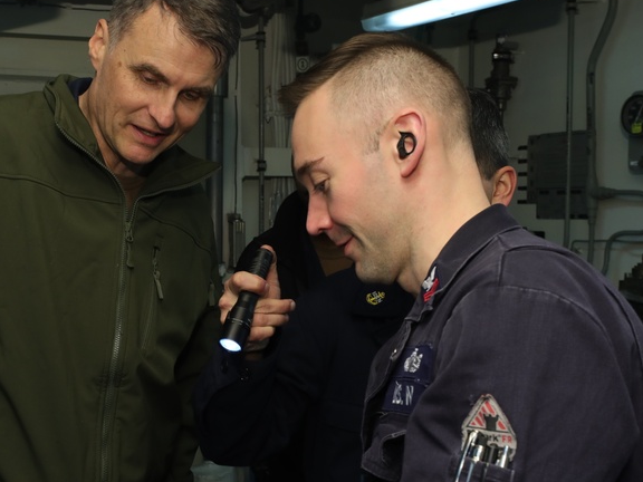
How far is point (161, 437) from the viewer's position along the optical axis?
86.5 inches

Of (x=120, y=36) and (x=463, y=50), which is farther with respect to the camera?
(x=463, y=50)

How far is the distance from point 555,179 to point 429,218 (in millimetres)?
3232

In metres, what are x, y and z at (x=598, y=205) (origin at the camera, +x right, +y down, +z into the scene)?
(1.27, -0.16, 4.30)

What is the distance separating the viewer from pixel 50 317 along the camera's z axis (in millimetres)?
1989

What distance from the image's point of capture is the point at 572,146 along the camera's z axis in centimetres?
434

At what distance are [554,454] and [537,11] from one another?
3982 millimetres

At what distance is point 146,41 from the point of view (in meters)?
2.02

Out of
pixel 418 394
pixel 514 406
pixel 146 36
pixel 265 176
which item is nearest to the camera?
pixel 514 406

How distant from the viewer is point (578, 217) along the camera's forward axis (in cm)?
433

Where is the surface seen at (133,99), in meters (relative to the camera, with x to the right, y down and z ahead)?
(-0.43, -0.32, 2.02)

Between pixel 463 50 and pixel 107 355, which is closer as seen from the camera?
pixel 107 355

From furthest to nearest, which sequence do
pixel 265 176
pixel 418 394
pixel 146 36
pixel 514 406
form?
pixel 265 176 → pixel 146 36 → pixel 418 394 → pixel 514 406

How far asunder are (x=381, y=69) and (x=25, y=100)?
1.05 metres

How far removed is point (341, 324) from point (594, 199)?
2.17 m

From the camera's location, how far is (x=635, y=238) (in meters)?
4.13

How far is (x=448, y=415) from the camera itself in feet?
3.34

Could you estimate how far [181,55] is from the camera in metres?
2.03

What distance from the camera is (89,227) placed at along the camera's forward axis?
6.77 ft

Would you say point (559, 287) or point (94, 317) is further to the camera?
point (94, 317)

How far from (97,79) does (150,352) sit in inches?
26.0

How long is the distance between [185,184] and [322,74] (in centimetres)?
78

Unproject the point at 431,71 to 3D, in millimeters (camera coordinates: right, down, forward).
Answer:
(175, -272, 1484)
